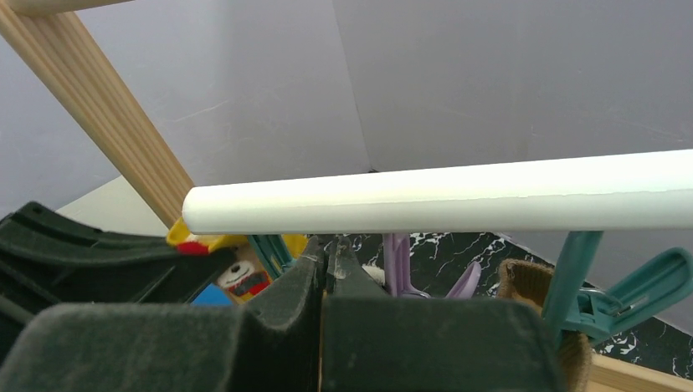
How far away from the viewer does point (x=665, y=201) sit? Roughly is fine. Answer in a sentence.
I'd estimate 8 centimetres.

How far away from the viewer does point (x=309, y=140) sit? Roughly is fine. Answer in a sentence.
I'd estimate 81 centimetres.

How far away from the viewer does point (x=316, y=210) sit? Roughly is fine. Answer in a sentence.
I'd estimate 11 centimetres.

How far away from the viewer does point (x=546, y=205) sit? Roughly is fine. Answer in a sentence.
I'd estimate 9 centimetres.

